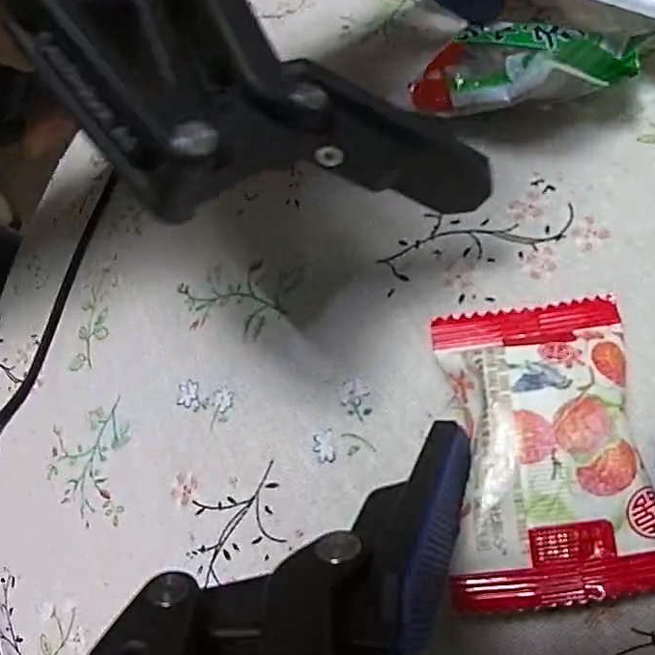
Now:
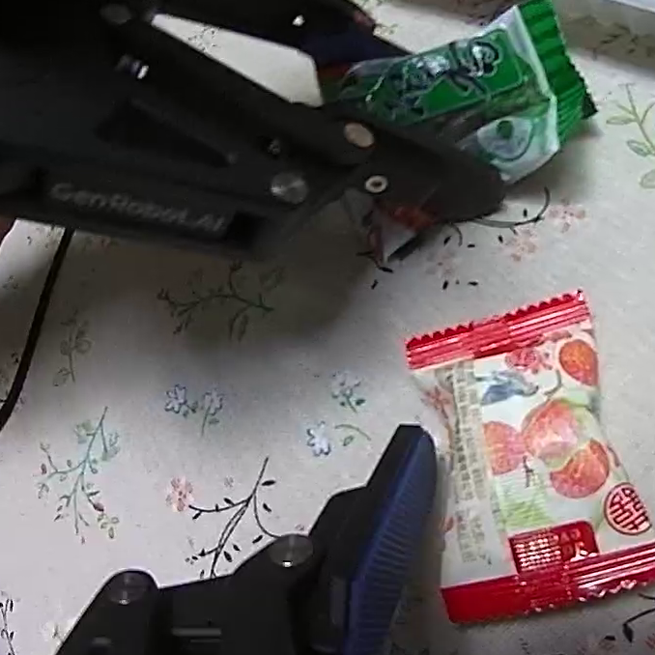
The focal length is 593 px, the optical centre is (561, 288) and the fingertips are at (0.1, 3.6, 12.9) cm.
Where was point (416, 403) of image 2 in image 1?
[425, 417]
